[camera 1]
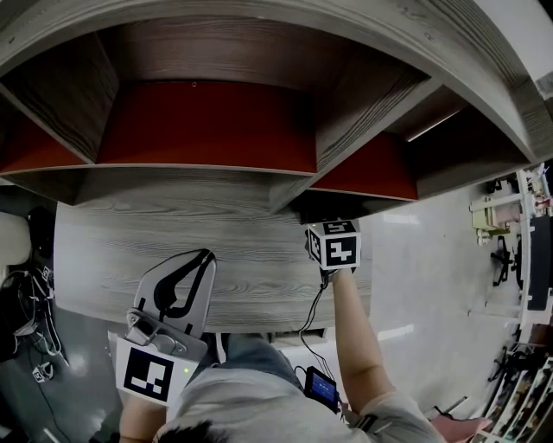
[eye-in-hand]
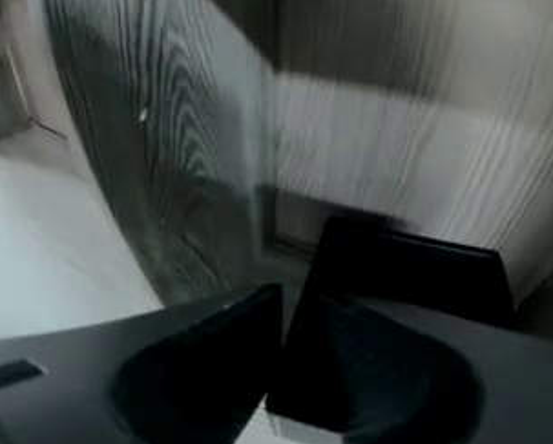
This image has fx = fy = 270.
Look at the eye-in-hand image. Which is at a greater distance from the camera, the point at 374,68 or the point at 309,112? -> The point at 309,112.
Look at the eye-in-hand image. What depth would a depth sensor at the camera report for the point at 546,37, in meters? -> 0.07 meters.
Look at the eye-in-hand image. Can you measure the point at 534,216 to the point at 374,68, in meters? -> 0.14 meters.
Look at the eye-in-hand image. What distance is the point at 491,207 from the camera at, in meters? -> 0.14 meters.
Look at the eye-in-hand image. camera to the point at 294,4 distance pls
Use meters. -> 0.12 meters.
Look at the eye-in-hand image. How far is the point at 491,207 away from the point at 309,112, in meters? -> 0.13 meters.
